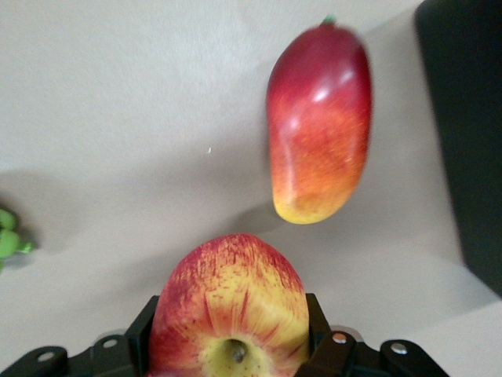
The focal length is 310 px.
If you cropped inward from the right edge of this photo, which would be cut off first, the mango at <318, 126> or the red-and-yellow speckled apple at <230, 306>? The mango
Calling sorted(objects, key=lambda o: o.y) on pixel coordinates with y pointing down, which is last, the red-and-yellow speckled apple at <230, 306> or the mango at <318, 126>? The red-and-yellow speckled apple
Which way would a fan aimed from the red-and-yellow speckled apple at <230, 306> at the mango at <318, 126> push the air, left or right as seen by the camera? Right
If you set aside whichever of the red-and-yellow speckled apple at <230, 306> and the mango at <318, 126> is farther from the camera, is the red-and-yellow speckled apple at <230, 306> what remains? Yes
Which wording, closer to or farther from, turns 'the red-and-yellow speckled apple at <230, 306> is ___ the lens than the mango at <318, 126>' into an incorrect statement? Farther from
